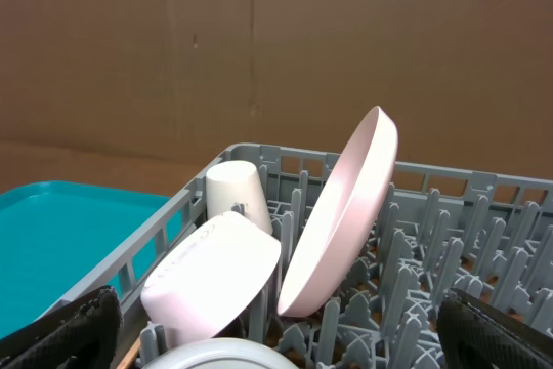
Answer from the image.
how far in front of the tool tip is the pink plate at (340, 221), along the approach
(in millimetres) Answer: 88 millimetres
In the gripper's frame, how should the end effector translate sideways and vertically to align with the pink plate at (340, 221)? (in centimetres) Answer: right by 3.4 centimetres, then down by 2.5 centimetres
